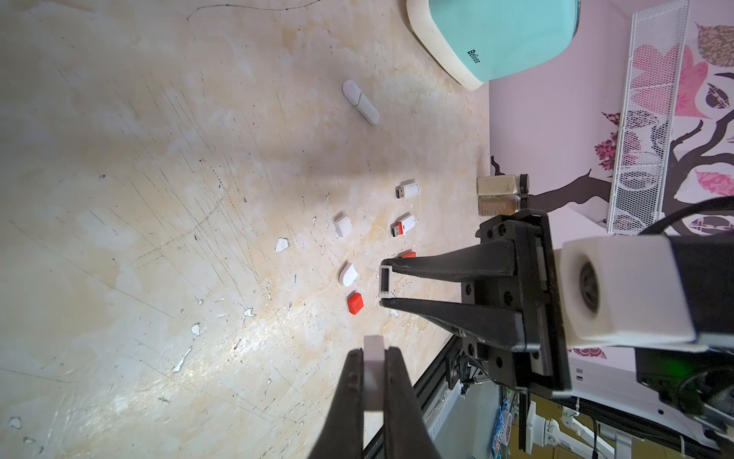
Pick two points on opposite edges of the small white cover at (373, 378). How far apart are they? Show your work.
Real span ≈ 2.4 cm
Opposite edges: (373, 335), (373, 411)
Span in the image = 411 - 335 = 76 px
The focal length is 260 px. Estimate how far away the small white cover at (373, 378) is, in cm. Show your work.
Depth = focal length · real span / span in the image = 260 · 2.4 / 76 = 8.2 cm
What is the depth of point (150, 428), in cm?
15.6
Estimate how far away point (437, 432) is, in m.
0.48
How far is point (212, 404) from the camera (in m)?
0.18
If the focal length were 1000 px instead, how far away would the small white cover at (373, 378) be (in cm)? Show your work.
Depth = focal length · real span / span in the image = 1000 · 2.4 / 76 = 31.6 cm
